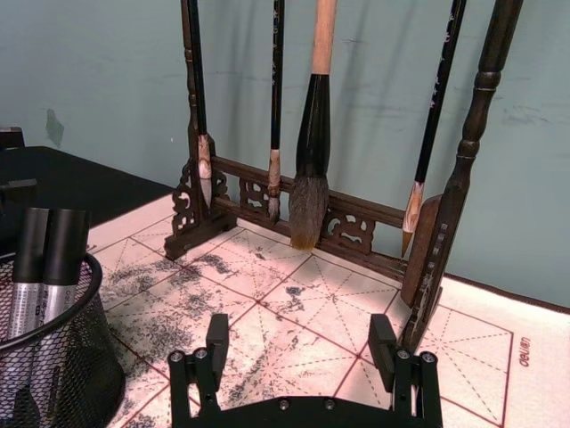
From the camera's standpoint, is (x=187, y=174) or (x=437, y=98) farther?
(x=187, y=174)

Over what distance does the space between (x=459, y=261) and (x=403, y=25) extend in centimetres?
23.6

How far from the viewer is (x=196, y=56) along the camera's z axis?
300 millimetres

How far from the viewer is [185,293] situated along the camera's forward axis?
1.073 ft

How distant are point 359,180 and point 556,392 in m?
0.242

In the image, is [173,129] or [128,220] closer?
[128,220]

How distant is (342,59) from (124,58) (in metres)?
0.339

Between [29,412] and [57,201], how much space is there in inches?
14.95

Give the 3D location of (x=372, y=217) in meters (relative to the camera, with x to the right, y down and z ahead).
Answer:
(0.069, 0.002, 0.271)

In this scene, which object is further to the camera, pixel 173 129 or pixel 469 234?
pixel 173 129

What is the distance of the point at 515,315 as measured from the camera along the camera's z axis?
0.309m

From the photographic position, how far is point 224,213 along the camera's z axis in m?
0.415

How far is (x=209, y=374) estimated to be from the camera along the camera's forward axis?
5.01 inches

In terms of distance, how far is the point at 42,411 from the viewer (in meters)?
0.181

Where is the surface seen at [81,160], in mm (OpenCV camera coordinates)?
(-369, -97, 638)

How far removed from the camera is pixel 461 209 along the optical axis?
0.758 ft

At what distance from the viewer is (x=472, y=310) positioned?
314 mm
